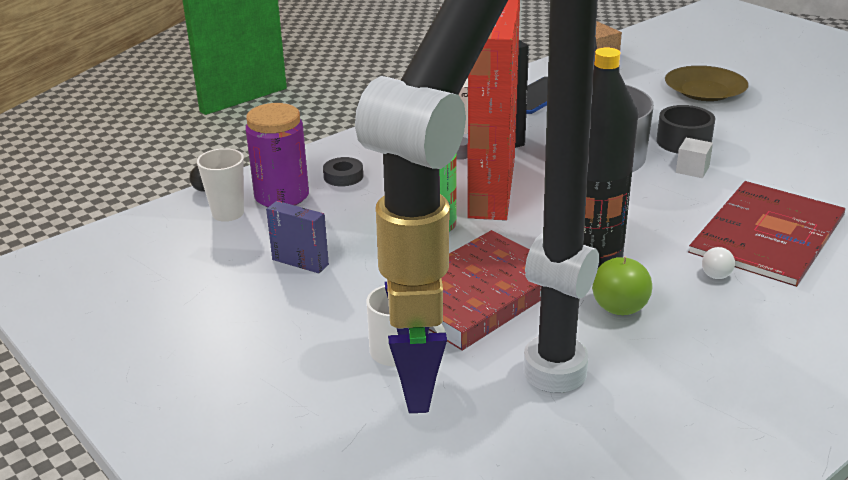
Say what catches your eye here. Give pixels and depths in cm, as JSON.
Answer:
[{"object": "book", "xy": [770, 231], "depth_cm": 142.2}, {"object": "ball", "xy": [718, 263], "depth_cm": 131.8}]

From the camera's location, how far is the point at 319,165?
164.1 centimetres

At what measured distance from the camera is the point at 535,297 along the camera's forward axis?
129.8cm

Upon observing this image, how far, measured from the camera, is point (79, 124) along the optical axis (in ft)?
12.09

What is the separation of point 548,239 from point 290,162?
0.55m

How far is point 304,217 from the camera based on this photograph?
133.7 centimetres

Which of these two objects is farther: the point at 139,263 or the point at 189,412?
the point at 139,263

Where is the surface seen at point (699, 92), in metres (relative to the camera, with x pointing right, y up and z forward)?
(0.511, 0.274, 1.848)

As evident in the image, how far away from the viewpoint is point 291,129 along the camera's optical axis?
1.47 metres

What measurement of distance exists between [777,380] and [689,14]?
1.25m

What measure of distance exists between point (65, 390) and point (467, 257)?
0.54 metres

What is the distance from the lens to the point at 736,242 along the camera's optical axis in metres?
1.40

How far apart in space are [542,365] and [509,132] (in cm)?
39.4

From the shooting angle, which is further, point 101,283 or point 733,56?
point 733,56

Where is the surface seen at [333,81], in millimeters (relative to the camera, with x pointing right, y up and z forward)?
(-361, 633, 3979)

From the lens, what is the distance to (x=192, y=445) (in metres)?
1.09

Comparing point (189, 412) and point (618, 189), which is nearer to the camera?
point (189, 412)

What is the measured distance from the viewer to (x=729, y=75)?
1.88 meters
